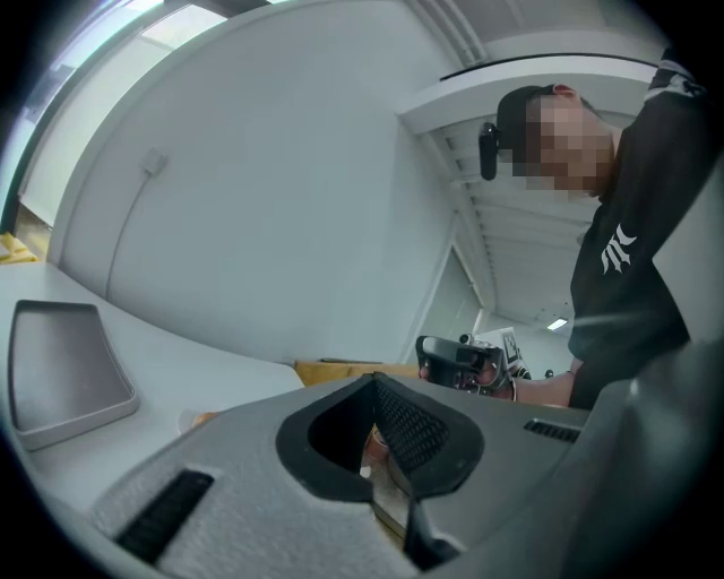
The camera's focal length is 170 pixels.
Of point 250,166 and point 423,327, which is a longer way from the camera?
point 423,327
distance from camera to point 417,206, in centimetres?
roughly 119.9 centimeters
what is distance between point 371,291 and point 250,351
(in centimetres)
roughly 74.7 centimeters
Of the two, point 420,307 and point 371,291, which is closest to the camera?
point 371,291
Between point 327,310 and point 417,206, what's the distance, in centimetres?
roughly 100.8 centimeters
